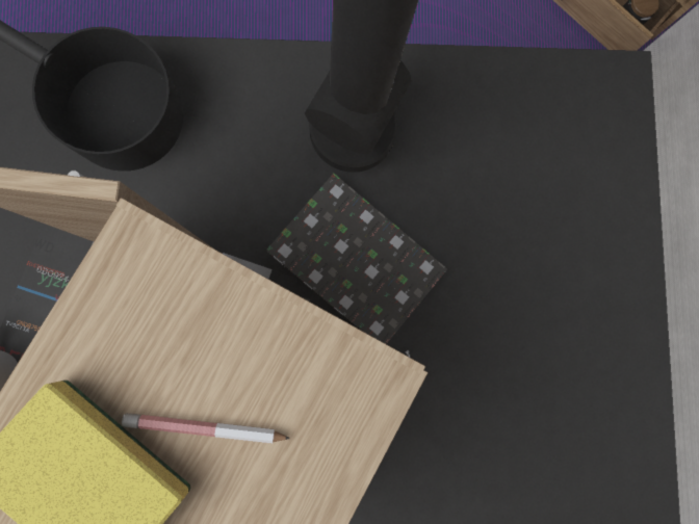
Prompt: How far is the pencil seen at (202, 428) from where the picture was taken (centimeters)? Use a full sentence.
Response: From the viewpoint of this photo, the pencil seen at (202, 428) is 38.6 centimeters away.

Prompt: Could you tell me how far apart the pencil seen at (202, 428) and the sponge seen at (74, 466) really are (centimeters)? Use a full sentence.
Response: Measured point to point, the pencil seen at (202, 428) and the sponge seen at (74, 466) are 7.5 centimeters apart.

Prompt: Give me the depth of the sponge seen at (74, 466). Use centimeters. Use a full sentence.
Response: The camera is separated from the sponge seen at (74, 466) by 36.0 centimeters.

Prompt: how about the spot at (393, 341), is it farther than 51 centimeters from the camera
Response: Yes

